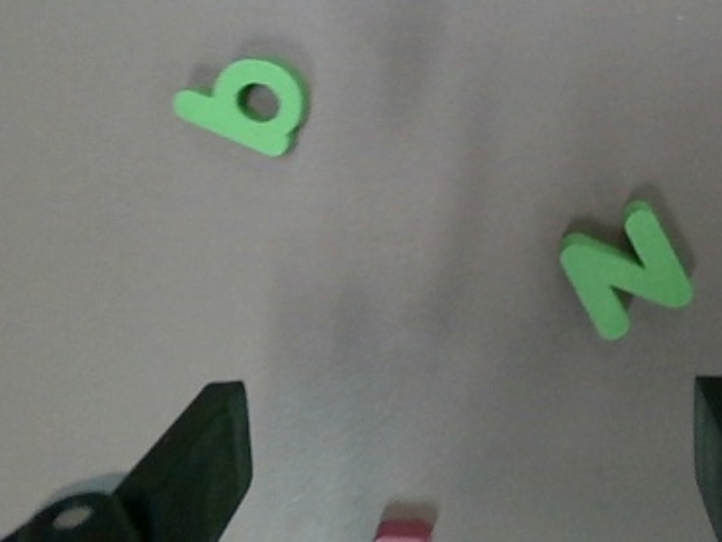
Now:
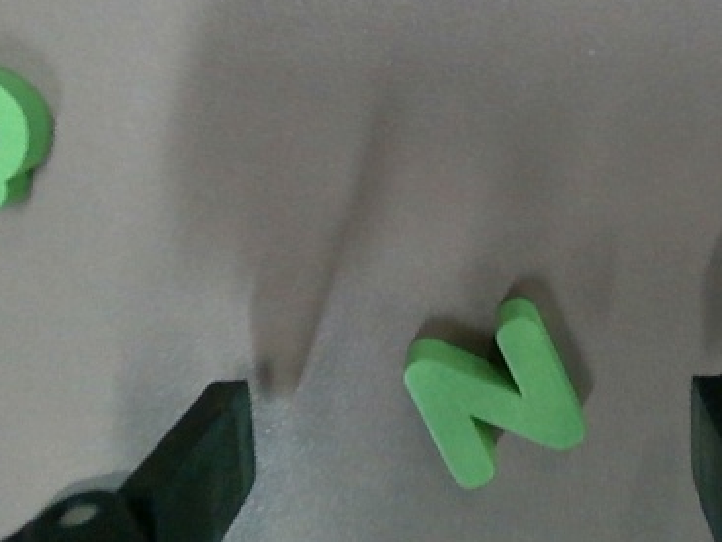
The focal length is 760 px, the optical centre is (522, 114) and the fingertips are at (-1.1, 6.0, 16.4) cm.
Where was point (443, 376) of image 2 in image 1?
[588, 256]
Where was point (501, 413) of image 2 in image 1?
[631, 283]
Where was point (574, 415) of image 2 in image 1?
[684, 283]
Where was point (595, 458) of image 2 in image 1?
[702, 315]
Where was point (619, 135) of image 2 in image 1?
[703, 77]
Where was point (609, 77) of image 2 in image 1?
[694, 35]
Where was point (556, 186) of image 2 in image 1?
[661, 117]
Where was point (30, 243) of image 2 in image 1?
[297, 179]
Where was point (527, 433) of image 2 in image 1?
[650, 297]
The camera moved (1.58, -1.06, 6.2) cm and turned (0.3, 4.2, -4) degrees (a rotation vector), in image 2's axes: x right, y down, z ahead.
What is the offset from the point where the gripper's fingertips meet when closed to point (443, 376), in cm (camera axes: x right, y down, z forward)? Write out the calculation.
In image 1: (588, 256)
Lens distortion: small
Corrected for the turn = (588, 256) rotated by (-0.3, -4.2, 4) degrees = (522, 262)
Disparity in y = 262 − 376 = -114 px
Pixels from centre = 262 − 114 = 148 px
Depth = (focal length × move down − pixels from centre × move ahead) ÷ disparity = (760 × (-1.06) − 148 × 6.2) ÷ (-114) = (-805.6 − 917.6) ÷ (-114) = -1723.2 ÷ (-114) = 15.1 cm
Right of the camera = (x − centre x) × depth ÷ focal length = (443 − 522) × 15.1 ÷ 760 = -1.6 cm
Down from the camera = (y − centre y) × depth ÷ focal length = (376 − 114) × 15.1 ÷ 760 = 5.2 cm
Offset = (right, down, depth) − fingertips = (-1.6, 5.2, 15.1) − (-1.1, 6.0, 16.4) = (-0.5, -0.8, -1.3) cm
Between the fingers? yes
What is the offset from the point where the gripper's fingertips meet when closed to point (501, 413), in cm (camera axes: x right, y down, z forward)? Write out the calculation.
In image 1: (631, 283)
Lens distortion: small
Corrected for the turn = (631, 283) rotated by (-0.3, -4.2, 4) degrees = (563, 291)
Disparity in y = 291 − 413 = -122 px
Pixels from centre = 291 − 114 = 177 px
Depth = (focal length × move down − pixels from centre × move ahead) ÷ disparity = (760 × (-1.06) − 177 × 6.2) ÷ (-122) = (-805.6 − 1097.4) ÷ (-122) = -1903 ÷ (-122) = 15.6 cm
Right of the camera = (x − centre x) × depth ÷ focal length = (501 − 522) × 15.6 ÷ 760 = -0.4 cm
Down from the camera = (y − centre y) × depth ÷ focal length = (413 − 114) × 15.6 ÷ 760 = 6.1 cm
Offset = (right, down, depth) − fingertips = (-0.4, 6.1, 15.6) − (-1.1, 6.0, 16.4) = (0.7, 0.1, -0.8) cm
Between the fingers? yes
